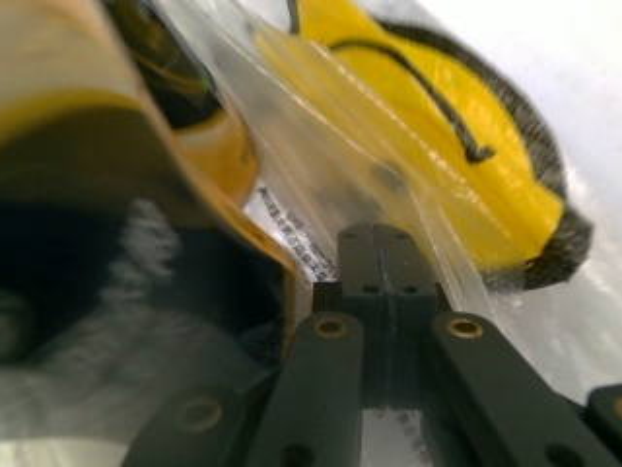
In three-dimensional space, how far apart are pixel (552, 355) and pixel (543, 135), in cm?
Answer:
6.8 cm
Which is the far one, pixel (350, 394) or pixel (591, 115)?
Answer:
pixel (591, 115)
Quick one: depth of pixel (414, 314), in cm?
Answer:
7.7 cm
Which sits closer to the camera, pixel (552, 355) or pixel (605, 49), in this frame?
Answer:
pixel (552, 355)
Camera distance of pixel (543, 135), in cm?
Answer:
12.3 cm
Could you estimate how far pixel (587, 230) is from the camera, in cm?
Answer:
9.9 cm
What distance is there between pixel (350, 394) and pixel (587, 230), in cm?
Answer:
7.9 cm
